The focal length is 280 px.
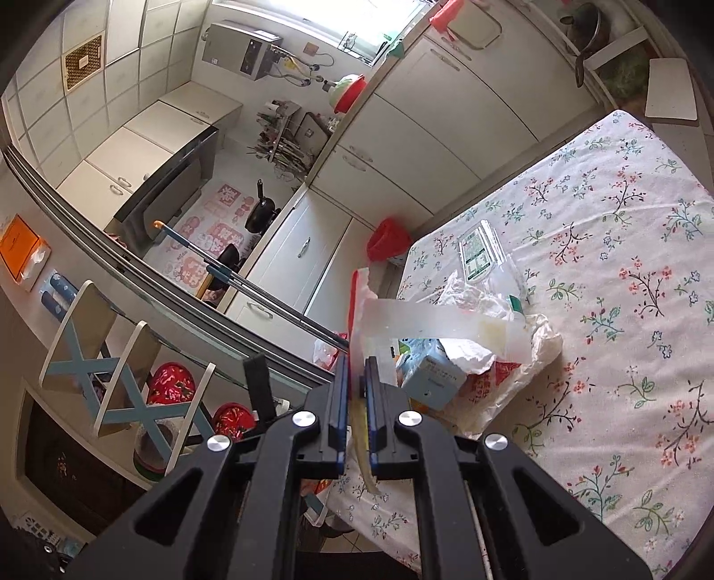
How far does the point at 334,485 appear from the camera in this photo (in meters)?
0.33

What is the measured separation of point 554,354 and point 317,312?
49.38 inches

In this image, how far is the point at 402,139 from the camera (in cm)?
113.4

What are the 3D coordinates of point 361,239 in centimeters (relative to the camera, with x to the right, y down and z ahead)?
(2.6, -36.2, 163.4)

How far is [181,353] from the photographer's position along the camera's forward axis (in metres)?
0.51

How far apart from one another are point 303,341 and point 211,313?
68.6 cm

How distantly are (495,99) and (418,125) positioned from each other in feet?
1.24

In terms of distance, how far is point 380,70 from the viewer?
85.7 centimetres

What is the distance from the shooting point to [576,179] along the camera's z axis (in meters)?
0.23

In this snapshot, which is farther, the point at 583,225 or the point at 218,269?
the point at 218,269

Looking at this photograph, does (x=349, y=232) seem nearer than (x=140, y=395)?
No

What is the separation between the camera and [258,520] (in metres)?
0.04

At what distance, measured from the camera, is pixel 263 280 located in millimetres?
1278

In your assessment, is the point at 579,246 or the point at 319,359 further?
the point at 319,359

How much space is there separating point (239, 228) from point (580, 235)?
6.558ft

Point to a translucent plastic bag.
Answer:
(446, 321)

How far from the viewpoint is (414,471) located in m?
0.06

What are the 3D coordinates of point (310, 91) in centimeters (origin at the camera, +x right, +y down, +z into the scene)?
(-31.4, -140.1, 144.3)
